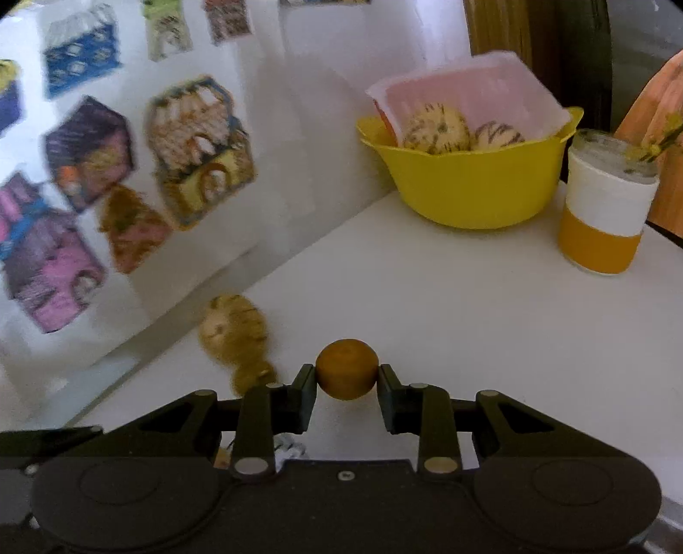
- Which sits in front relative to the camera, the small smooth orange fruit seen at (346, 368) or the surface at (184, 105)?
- The small smooth orange fruit seen at (346, 368)
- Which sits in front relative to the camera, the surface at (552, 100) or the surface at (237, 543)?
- The surface at (237, 543)
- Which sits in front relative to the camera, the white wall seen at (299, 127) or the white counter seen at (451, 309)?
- The white counter
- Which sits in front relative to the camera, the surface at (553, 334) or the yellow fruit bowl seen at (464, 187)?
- The surface at (553, 334)
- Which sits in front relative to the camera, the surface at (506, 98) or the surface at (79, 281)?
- The surface at (79, 281)
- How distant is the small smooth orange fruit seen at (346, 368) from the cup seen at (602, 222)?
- 0.219 meters
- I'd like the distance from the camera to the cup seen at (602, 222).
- 0.184 meters
